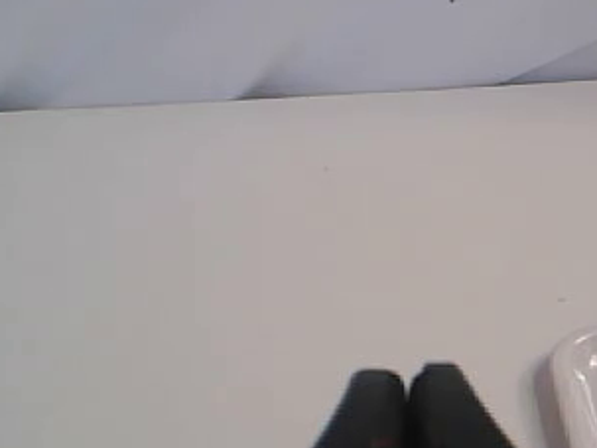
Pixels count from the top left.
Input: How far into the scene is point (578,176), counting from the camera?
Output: Point (578,176) lies at roughly 55.0 cm from the camera.
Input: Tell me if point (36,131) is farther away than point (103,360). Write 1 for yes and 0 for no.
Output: 1
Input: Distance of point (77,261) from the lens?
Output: From the lens, point (77,261) is about 53.9 cm away.
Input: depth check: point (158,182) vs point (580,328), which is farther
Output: In terms of distance to the camera, between point (158,182) and point (580,328) the larger belongs to point (158,182).
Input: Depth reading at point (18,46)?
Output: From the lens, point (18,46) is about 68.8 cm away.
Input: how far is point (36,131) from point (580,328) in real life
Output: Point (36,131) lies at a distance from point (580,328) of about 42.1 cm.
